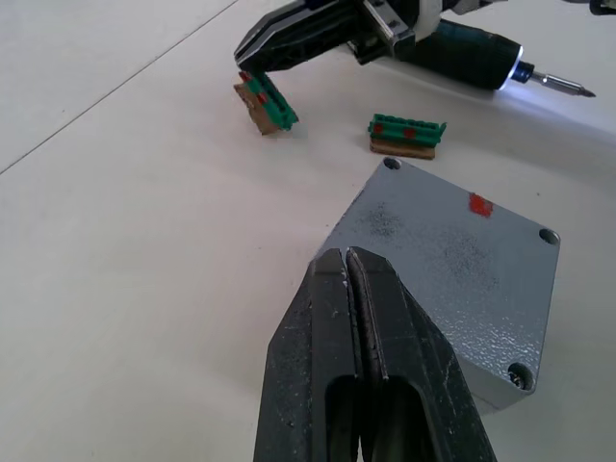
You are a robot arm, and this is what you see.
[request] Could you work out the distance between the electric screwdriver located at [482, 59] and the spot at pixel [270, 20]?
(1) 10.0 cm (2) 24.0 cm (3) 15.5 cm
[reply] 3
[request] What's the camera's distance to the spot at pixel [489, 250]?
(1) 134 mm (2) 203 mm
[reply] 1
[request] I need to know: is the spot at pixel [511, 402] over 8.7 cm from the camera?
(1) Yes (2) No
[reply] 1
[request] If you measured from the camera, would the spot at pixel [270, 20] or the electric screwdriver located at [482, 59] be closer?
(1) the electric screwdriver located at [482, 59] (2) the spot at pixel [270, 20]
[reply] 2
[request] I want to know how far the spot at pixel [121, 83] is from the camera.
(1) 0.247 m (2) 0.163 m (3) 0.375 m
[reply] 1
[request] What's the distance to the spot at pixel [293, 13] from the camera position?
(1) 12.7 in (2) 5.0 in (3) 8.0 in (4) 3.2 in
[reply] 3
